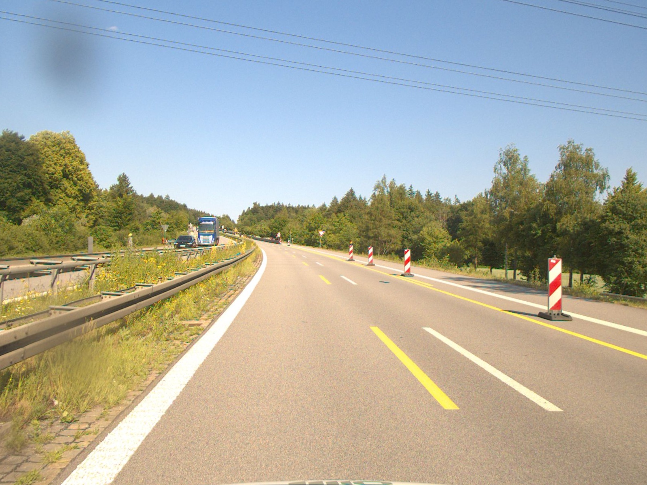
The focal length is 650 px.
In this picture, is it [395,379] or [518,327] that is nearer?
[395,379]

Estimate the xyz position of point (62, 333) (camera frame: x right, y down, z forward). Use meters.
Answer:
(-2.61, 0.87, 6.45)

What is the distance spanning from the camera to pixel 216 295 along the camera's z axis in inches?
712

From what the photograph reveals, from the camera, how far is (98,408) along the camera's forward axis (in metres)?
6.02

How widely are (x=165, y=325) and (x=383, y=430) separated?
647cm

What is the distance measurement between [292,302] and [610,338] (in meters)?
8.19

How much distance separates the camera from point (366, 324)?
12439mm

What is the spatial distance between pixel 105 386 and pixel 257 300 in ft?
35.8

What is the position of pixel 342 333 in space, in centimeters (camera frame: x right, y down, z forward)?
(33, 149, 1125)

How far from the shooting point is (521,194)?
262 ft

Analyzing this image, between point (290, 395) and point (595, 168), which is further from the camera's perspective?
point (595, 168)

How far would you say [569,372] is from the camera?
314 inches

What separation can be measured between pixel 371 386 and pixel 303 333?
163 inches

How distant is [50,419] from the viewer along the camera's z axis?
18.4 ft

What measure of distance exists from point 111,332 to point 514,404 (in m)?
5.14

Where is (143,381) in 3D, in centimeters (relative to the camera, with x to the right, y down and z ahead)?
(-200, 147, 720)

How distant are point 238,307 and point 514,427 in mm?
10304

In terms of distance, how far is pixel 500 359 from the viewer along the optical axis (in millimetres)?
8770

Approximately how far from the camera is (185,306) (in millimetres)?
13136

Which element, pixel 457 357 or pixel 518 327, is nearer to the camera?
pixel 457 357

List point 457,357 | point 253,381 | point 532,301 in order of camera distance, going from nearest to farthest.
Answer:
point 253,381, point 457,357, point 532,301

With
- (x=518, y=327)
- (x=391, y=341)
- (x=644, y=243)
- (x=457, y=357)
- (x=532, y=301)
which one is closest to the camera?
(x=457, y=357)

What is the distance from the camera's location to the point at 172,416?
19.5ft
